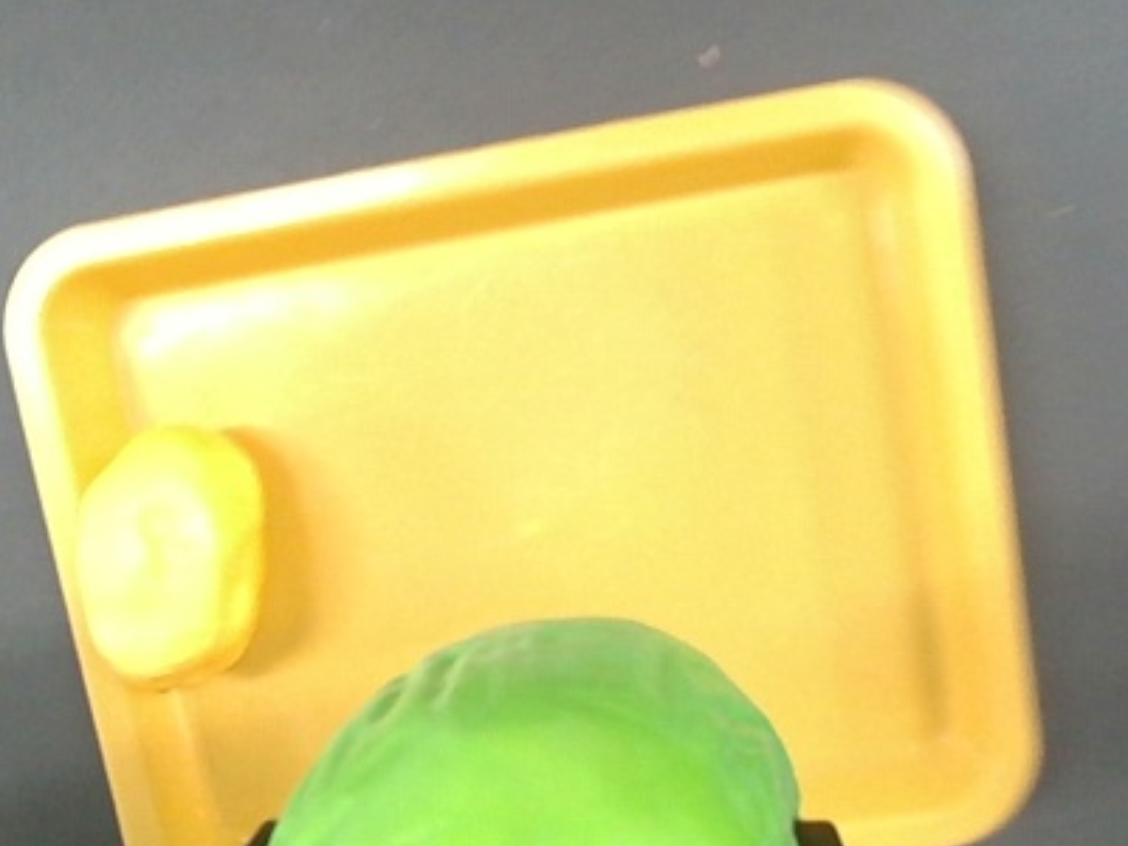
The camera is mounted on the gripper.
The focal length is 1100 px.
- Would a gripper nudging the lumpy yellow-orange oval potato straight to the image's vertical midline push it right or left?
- right
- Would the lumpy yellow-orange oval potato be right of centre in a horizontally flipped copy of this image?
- yes
